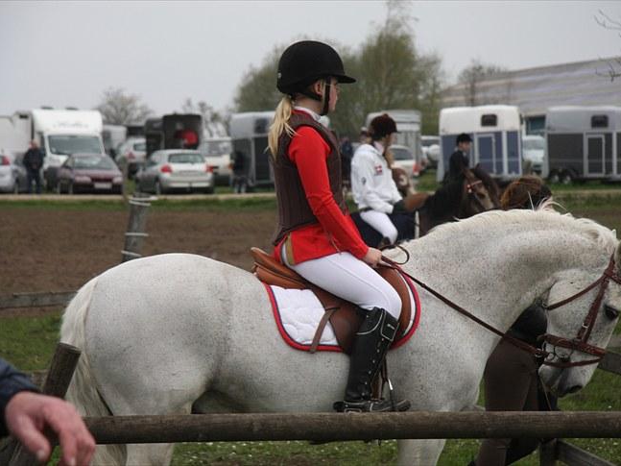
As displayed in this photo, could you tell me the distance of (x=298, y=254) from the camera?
5.22 metres

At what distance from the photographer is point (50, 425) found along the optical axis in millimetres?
2093

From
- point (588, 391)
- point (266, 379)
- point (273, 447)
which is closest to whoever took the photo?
point (266, 379)

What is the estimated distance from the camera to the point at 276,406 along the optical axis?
5087mm

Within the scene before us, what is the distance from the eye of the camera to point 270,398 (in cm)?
506

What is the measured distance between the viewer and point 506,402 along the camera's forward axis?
6.01 meters

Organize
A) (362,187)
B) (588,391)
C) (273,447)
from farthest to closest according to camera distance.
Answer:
(362,187) > (588,391) > (273,447)

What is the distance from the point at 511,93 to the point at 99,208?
154 ft

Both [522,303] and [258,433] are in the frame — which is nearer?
[258,433]

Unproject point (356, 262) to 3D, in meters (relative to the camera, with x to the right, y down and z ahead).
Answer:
(0.24, 0.15, 5.21)

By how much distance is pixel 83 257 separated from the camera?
18213mm

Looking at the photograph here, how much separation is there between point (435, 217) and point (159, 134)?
1679 inches

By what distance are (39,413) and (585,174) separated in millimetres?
35170

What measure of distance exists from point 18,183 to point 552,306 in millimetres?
34502

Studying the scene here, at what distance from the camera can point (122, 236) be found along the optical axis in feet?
69.9

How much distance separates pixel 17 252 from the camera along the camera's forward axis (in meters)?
18.6

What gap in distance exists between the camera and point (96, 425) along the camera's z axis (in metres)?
3.50

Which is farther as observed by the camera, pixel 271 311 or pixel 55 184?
pixel 55 184

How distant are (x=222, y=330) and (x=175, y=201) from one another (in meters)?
26.5

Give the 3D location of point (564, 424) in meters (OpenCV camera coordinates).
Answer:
(0.94, 0.71, 3.71)

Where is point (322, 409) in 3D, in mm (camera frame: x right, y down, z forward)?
(59, 900, 5121)

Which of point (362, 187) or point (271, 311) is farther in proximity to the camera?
point (362, 187)

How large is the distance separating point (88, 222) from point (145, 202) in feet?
45.4
